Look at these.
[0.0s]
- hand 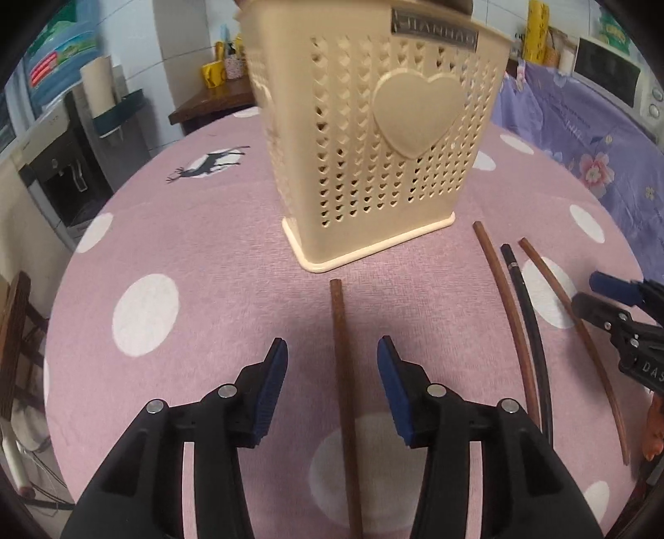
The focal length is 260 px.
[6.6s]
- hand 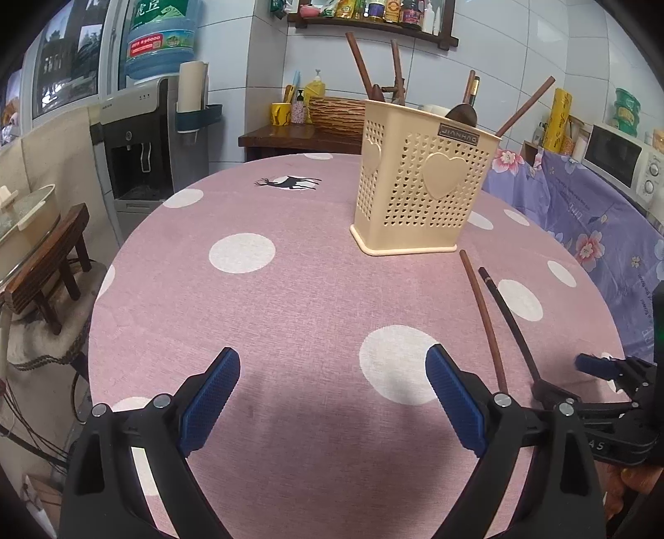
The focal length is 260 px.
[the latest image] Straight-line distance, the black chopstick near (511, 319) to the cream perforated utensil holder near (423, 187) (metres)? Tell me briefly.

0.159 m or so.

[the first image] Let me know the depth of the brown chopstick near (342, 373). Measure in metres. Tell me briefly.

Roughly 0.126 m.

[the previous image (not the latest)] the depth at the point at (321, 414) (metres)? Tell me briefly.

Around 0.114 m.

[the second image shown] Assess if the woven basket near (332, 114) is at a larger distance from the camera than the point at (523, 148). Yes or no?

No.

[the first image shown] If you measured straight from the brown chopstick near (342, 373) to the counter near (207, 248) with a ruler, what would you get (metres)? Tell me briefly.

Around 0.137 m, point to point.

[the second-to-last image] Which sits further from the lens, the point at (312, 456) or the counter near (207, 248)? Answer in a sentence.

The counter near (207, 248) is the more distant one.

